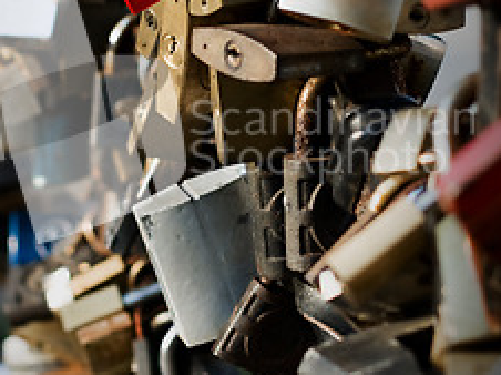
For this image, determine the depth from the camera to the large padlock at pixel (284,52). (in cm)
43.5
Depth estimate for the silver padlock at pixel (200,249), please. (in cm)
48.2
